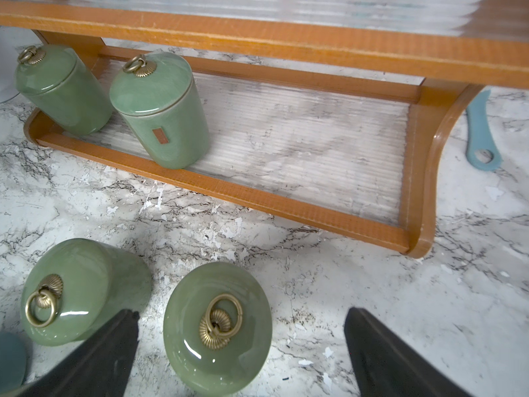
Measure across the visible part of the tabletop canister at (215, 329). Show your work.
True size ≈ 7.1 cm
Edges: (163, 329), (271, 329)
Apparent size = 271 - 163 = 108 px
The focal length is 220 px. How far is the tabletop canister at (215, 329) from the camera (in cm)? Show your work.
Depth = focal length × true size / apparent size = 220 × 7.1 / 108 = 14.5 cm
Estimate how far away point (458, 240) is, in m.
0.22
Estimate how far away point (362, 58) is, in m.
0.11
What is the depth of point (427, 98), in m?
0.23
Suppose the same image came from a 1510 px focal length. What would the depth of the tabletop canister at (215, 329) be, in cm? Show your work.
Depth = focal length × true size / apparent size = 1510 × 7.1 / 108 = 99.3 cm
